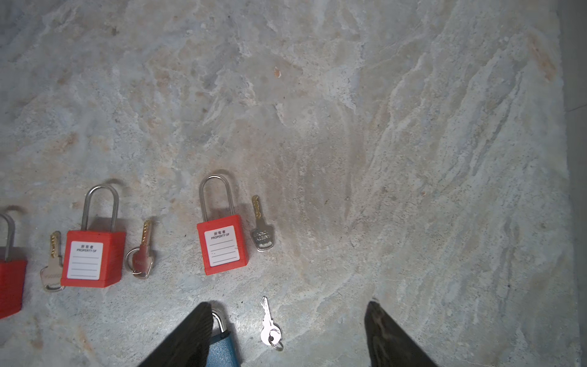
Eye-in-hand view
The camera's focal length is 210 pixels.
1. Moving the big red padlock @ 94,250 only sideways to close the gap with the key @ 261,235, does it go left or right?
right
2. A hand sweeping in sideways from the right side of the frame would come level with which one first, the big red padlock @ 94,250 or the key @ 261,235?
the key
